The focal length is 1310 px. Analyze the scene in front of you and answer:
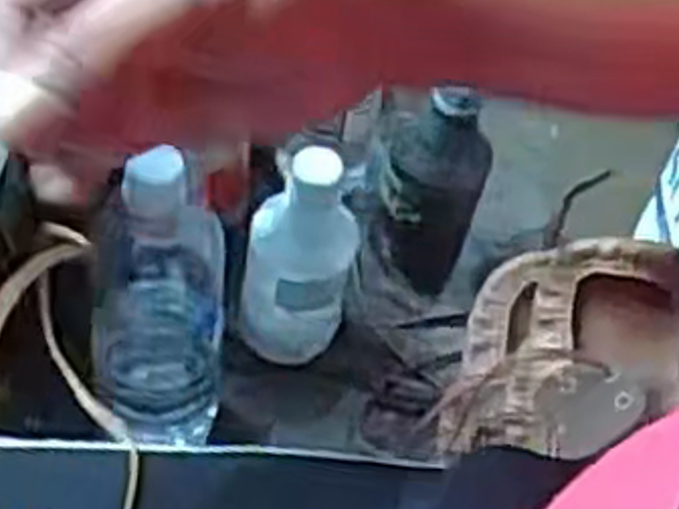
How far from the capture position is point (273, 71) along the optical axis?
0.35 m

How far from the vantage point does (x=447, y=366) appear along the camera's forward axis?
2.934 feet

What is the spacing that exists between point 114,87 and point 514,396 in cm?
44.6

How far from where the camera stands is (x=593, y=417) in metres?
0.66

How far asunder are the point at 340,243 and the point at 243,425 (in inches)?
5.73

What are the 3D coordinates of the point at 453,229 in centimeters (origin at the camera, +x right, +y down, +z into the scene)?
(7.8, -1.7, 89.4)

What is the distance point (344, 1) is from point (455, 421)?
45.6 centimetres

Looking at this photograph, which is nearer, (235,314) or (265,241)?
(265,241)

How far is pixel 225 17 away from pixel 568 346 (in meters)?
0.39

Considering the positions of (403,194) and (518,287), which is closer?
(518,287)

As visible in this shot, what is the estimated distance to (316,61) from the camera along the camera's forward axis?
353 mm

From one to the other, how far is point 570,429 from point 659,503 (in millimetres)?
423

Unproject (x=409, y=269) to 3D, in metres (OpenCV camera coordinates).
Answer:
(0.048, 0.010, 0.908)

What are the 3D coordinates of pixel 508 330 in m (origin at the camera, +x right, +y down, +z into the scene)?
(0.101, 0.045, 0.789)

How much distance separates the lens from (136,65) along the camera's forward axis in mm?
321

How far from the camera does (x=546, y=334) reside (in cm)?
69.0

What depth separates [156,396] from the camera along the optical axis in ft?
2.65

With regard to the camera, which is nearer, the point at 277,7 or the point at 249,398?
the point at 277,7

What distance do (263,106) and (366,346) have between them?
1.768ft

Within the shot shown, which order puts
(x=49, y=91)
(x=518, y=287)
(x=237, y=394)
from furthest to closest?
(x=237, y=394)
(x=518, y=287)
(x=49, y=91)

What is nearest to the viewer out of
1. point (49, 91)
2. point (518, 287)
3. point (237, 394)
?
point (49, 91)

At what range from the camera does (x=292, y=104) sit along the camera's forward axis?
1.194 feet

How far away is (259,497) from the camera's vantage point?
0.37 meters
